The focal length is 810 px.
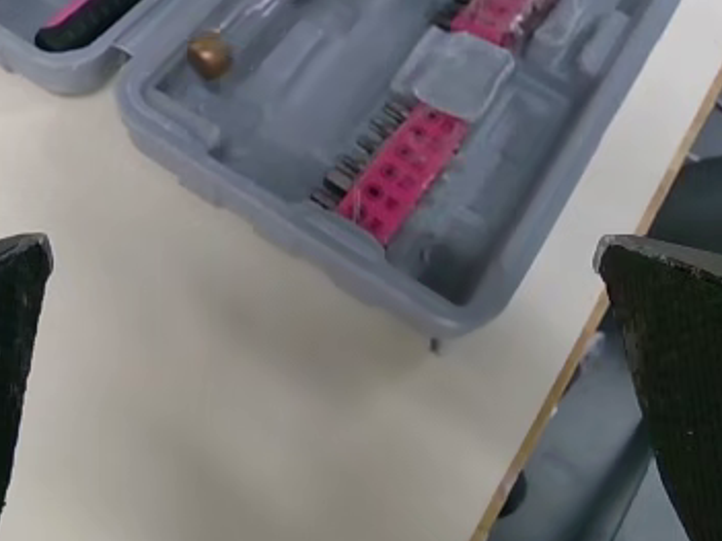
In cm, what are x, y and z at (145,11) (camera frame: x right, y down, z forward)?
(-6.3, -7.6, 22.8)

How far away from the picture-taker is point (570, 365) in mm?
224

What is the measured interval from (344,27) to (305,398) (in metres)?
0.115

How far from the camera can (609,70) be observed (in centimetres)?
25.4

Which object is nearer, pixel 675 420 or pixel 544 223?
pixel 675 420

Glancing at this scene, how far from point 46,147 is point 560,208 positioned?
14.3 centimetres

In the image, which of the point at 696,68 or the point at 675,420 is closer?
the point at 675,420

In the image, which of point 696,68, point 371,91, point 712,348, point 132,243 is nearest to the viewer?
point 712,348

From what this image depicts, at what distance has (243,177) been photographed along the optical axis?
0.209 m

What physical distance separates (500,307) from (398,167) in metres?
0.047

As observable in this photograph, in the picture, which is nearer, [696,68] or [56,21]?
[56,21]

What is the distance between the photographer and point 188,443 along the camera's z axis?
0.640 feet

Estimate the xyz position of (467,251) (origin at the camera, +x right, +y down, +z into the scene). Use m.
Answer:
(0.029, -0.005, 0.228)

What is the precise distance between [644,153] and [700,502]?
188 mm

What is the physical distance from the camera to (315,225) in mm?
208

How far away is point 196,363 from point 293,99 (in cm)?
8.3

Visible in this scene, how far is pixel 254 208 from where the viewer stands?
0.209 meters

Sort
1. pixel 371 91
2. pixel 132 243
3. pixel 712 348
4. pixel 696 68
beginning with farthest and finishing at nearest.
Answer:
1. pixel 696 68
2. pixel 371 91
3. pixel 132 243
4. pixel 712 348

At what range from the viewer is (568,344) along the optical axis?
22.6cm

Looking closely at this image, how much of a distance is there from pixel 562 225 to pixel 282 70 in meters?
0.092

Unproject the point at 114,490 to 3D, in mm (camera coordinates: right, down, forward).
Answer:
(-57, 51, 187)

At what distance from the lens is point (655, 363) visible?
9.6 centimetres

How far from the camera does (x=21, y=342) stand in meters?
0.088
